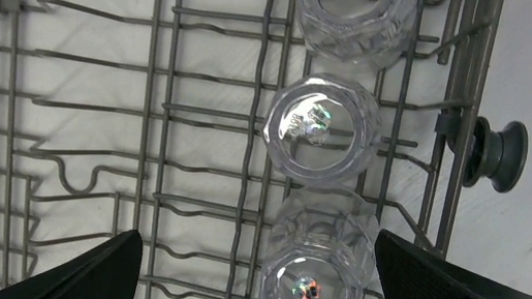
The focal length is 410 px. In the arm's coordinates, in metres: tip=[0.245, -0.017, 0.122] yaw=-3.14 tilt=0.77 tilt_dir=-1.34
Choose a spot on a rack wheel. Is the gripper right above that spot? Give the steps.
Rack wheel: at (496, 153)
Spot straight below the gripper: (293, 188)
Offset right in the image ≈ 0.089 m
Offset up in the image ≈ 0.028 m
Image right, in the arm's axes = (cos(yaw), sin(yaw)) = (cos(-3.14), sin(-3.14)) = (-1.000, -0.002)
Image up, in the arm's axes = (-sin(yaw), cos(yaw)) = (0.002, -1.000)
Move = offset right · image right + offset up · image up = 0.089 · (-1.000, -0.002) + 0.028 · (0.002, -1.000) = (-0.089, -0.028) m
Target = tip + move = (0.245, -0.017) + (-0.089, -0.028) = (0.156, -0.045) m
Distance to move = √((-0.089)² + (-0.028)²) = 0.093 m
Lined up (within 0.02 m)? 0.093 ≥ 0.02, so no
